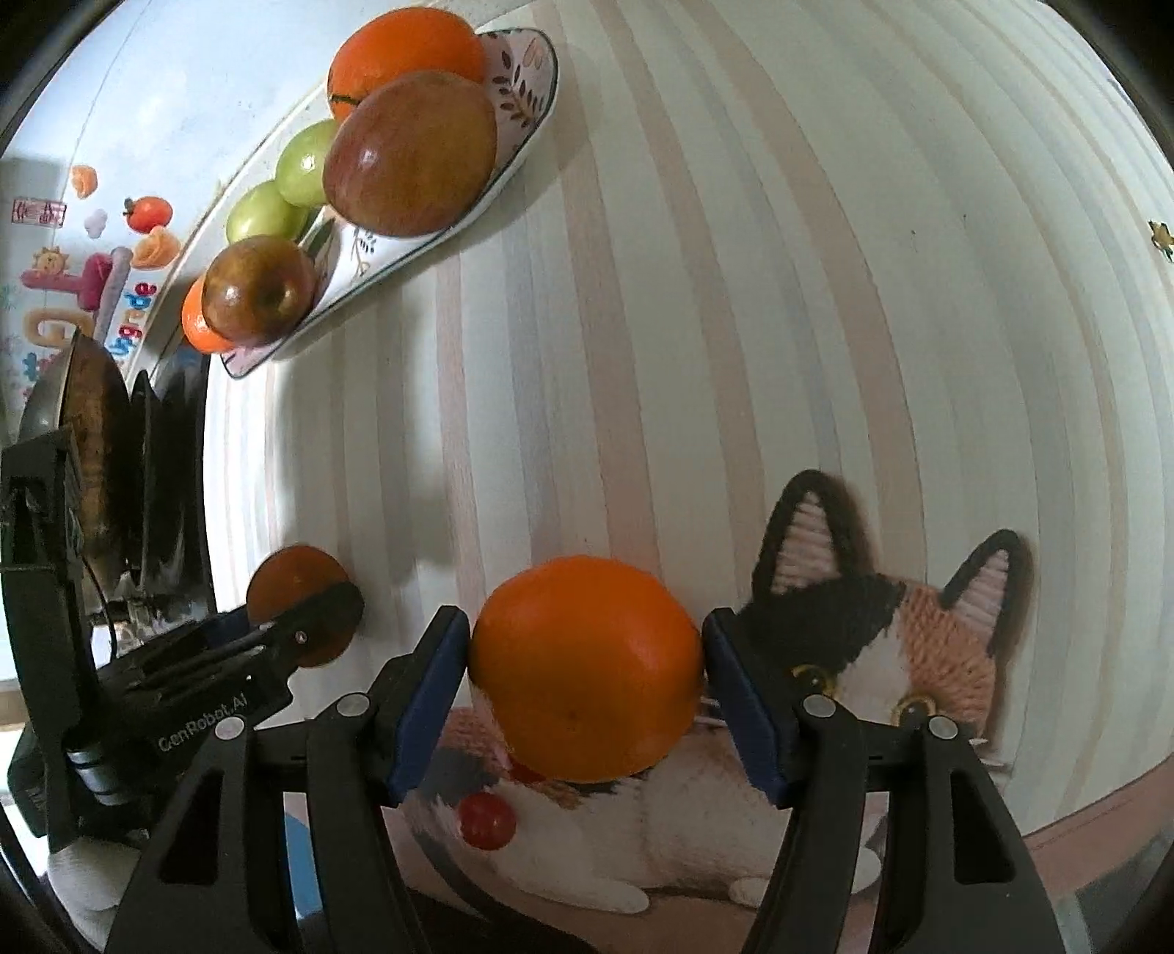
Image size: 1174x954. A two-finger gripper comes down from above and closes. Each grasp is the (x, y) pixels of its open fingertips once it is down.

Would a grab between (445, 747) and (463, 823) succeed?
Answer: No

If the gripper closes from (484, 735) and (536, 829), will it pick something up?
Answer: No

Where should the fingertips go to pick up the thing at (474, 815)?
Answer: [[453, 773], [537, 849]]

